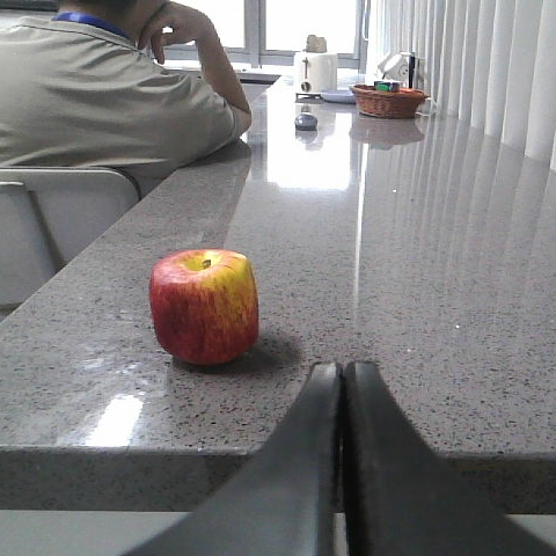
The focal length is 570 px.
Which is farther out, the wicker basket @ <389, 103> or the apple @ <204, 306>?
The wicker basket is the more distant one.
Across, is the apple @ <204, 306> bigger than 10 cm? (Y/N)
N.
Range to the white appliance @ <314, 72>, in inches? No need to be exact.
Approximately 86 in.
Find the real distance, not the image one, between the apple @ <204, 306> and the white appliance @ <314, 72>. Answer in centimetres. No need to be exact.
About 199 cm, straight-line.
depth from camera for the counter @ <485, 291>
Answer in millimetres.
510 mm, roughly.
